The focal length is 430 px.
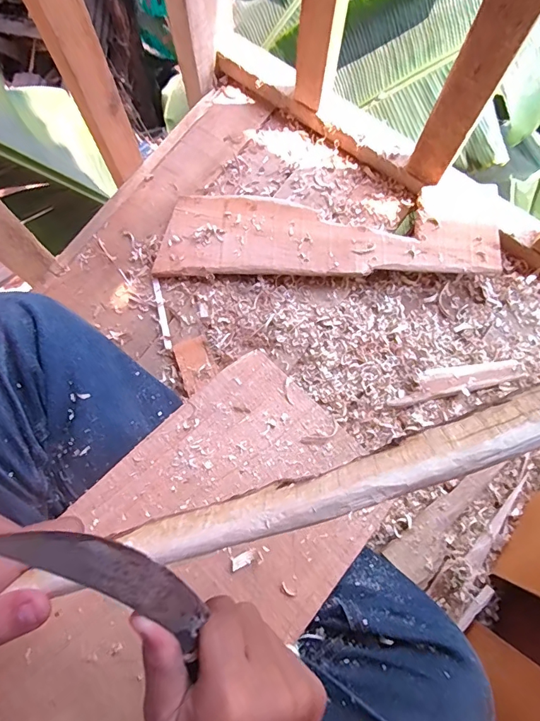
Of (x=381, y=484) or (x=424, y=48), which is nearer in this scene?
(x=381, y=484)

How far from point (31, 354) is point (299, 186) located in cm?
46.7

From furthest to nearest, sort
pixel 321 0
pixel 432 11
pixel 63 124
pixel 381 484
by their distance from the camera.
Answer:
pixel 432 11 → pixel 63 124 → pixel 321 0 → pixel 381 484

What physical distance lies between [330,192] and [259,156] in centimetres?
12.7

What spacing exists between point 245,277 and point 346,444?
0.306 metres

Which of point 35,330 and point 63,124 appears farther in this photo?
point 63,124

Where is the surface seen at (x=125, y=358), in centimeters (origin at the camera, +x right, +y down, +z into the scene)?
(-13.8, -0.2, 41.2)

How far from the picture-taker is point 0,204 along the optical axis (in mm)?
501

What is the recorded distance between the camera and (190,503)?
357 mm

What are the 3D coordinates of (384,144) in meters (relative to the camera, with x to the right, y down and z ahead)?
(0.163, -0.307, 0.615)

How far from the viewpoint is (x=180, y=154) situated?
66.9 centimetres

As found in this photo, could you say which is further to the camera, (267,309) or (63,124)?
(63,124)

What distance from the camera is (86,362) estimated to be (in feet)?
1.205

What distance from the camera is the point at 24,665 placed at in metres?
0.300

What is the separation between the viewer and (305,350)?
0.587 metres

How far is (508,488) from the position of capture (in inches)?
20.83

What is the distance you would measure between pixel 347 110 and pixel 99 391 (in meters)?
0.513

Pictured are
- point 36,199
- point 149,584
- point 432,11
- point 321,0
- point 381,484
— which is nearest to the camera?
point 381,484

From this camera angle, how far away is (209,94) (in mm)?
697

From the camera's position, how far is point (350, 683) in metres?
0.325

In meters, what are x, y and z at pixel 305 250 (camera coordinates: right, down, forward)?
(0.048, -0.150, 0.593)

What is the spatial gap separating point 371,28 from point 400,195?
0.911 metres

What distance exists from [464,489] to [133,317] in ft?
1.597
